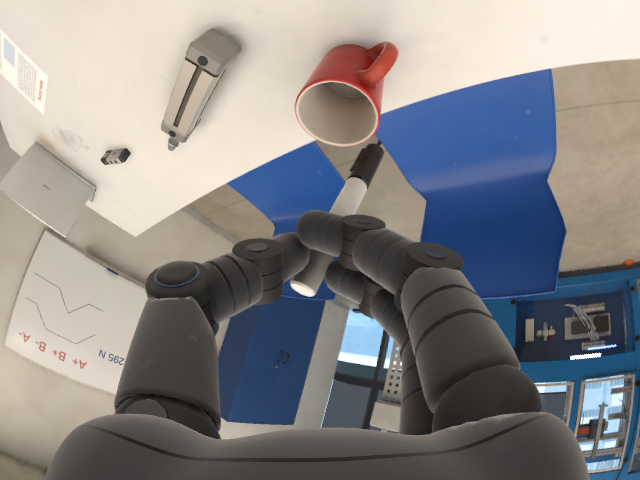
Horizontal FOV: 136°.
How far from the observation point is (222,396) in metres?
2.130

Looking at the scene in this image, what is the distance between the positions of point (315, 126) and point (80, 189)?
937mm

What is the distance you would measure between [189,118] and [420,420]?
1.333 ft

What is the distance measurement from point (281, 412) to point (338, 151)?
255.8 centimetres

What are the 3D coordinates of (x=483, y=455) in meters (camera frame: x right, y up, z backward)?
(0.023, -0.030, -0.024)

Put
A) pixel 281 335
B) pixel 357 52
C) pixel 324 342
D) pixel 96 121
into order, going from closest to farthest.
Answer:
1. pixel 357 52
2. pixel 96 121
3. pixel 281 335
4. pixel 324 342

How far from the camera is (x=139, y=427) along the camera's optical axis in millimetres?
29

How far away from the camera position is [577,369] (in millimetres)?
1246

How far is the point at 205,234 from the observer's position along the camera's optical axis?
2.546m

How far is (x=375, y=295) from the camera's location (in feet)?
0.428

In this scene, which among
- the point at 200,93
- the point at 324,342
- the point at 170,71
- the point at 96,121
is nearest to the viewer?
the point at 200,93

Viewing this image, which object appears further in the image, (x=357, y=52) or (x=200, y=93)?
(x=200, y=93)

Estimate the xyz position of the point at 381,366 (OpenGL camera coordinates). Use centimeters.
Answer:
(88.6, -182.2, -352.7)

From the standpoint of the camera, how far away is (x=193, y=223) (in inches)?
96.54

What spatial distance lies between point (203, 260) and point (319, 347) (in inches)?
82.86

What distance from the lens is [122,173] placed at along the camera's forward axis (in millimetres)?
614

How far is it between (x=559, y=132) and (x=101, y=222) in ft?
10.097

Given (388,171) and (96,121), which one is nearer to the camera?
(96,121)

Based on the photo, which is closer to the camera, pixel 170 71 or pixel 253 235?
pixel 170 71

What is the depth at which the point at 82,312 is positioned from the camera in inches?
59.34

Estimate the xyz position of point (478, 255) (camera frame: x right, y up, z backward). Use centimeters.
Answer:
(42.9, -4.2, -64.3)

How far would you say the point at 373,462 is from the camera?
0.079ft

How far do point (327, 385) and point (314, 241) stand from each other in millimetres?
4183
